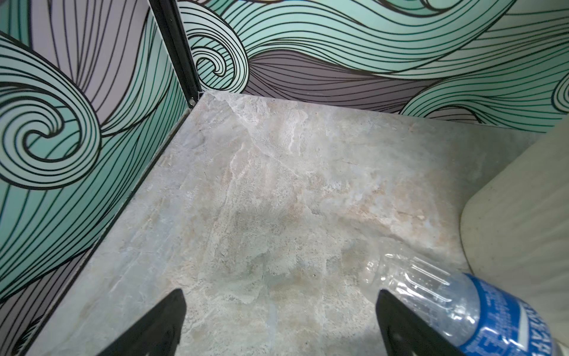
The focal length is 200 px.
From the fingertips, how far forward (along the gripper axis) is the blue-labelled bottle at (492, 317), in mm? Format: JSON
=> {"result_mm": 27}
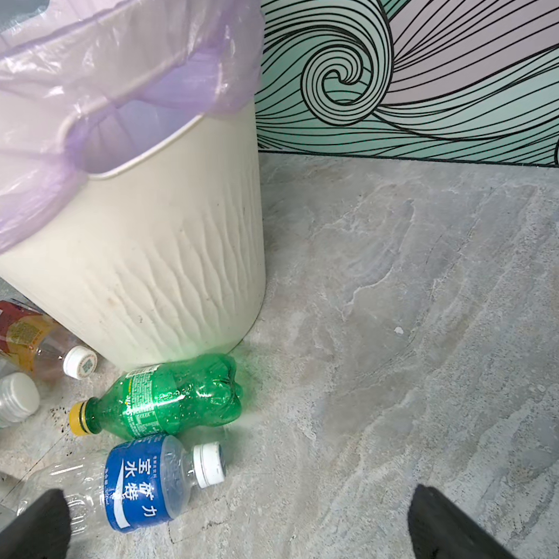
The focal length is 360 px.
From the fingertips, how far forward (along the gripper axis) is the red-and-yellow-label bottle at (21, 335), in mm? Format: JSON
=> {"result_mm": 260}
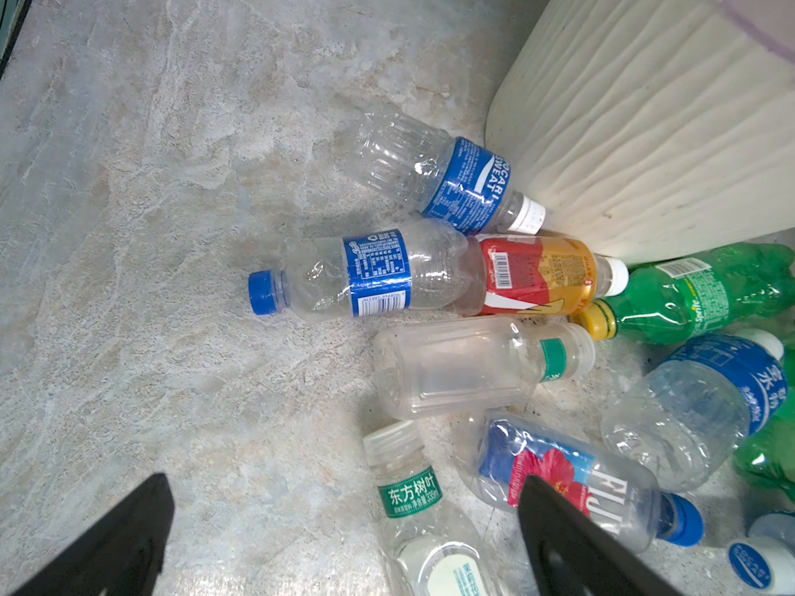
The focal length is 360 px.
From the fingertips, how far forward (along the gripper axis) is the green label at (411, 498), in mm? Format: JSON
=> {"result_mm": 87}
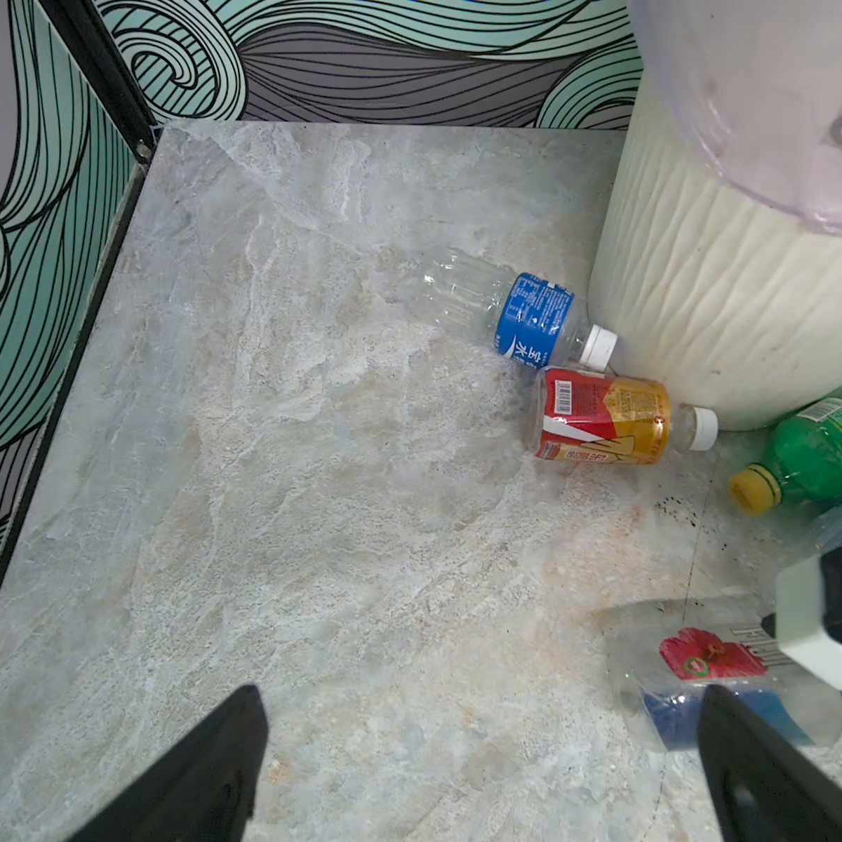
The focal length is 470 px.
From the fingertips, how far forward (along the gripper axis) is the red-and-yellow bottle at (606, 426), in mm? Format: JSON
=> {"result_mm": 230}
